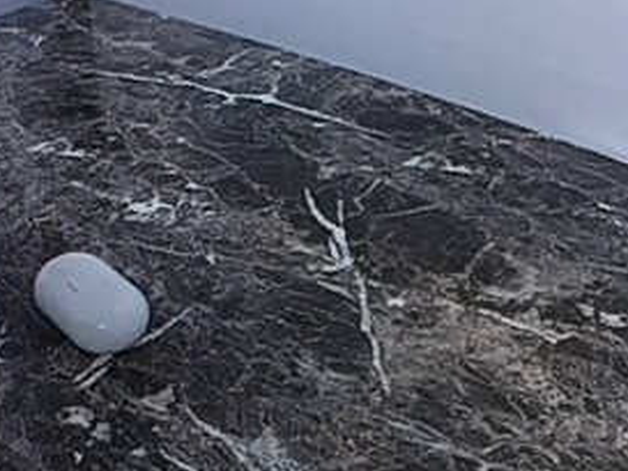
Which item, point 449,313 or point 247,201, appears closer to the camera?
point 449,313

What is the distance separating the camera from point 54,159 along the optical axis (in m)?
0.498

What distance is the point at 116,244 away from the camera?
0.422m

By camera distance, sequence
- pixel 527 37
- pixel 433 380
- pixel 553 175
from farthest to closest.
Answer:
pixel 527 37 → pixel 553 175 → pixel 433 380

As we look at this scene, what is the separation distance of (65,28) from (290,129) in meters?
0.310

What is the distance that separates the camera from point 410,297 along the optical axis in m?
0.387

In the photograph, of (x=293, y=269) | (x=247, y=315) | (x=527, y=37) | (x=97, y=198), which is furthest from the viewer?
(x=527, y=37)

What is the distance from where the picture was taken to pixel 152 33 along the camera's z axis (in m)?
0.693

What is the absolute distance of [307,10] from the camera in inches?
26.23

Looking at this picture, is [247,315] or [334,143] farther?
[334,143]

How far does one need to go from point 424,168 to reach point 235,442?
244 mm

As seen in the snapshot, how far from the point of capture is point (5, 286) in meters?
0.390

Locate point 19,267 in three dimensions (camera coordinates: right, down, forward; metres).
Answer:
(-0.157, 0.017, 0.402)

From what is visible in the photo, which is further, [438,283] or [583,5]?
[583,5]

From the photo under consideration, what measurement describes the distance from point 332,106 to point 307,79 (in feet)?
0.179

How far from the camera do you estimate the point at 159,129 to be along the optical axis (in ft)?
1.742

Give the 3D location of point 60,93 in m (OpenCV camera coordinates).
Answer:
(-0.197, -0.109, 0.586)

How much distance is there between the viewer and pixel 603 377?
33.8 cm

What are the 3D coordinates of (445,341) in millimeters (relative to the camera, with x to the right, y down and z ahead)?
(61, 49, 360)

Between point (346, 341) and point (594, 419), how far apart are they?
11.7cm

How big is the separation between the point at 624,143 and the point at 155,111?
0.338 m

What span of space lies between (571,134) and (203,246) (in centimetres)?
29.8

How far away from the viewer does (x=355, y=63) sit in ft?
2.160
